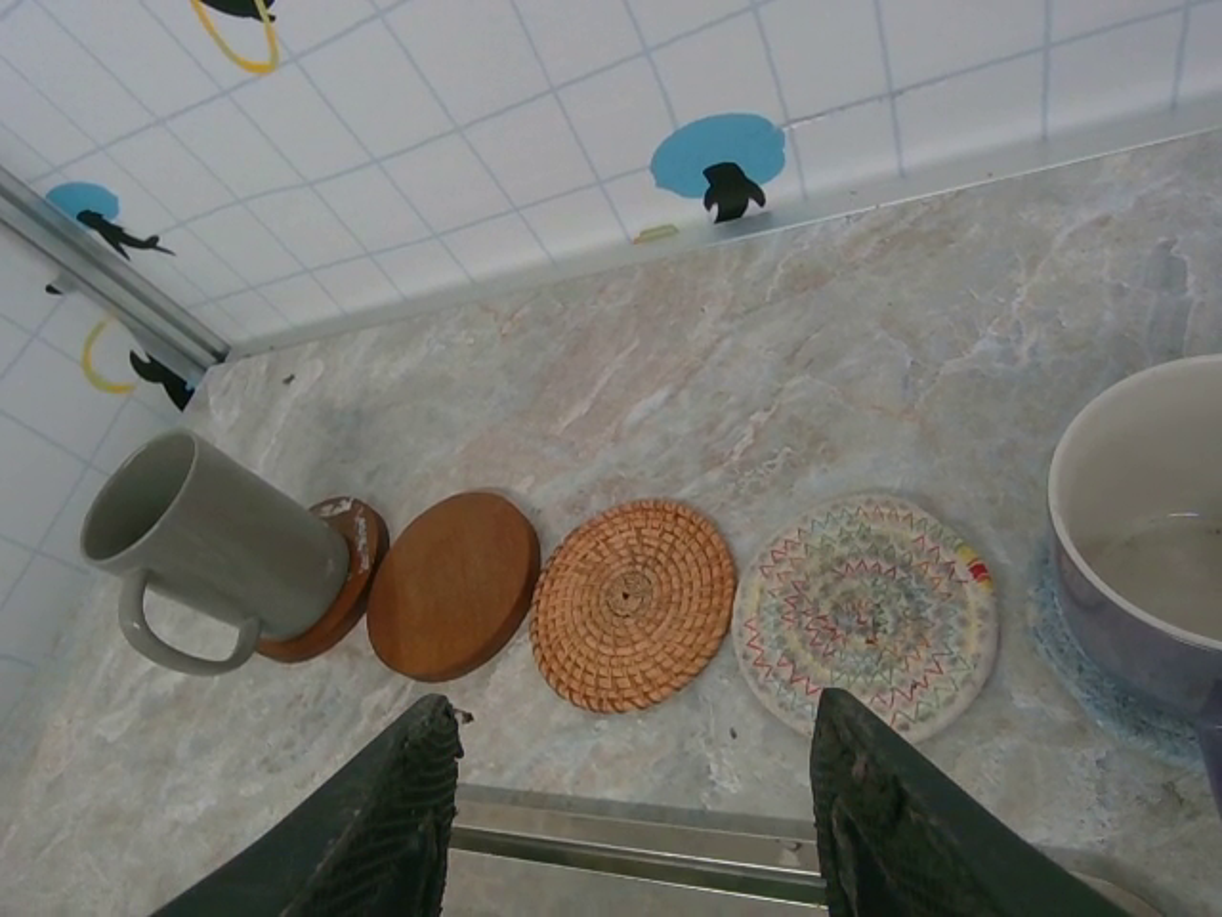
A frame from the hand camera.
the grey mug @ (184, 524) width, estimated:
0.129 m
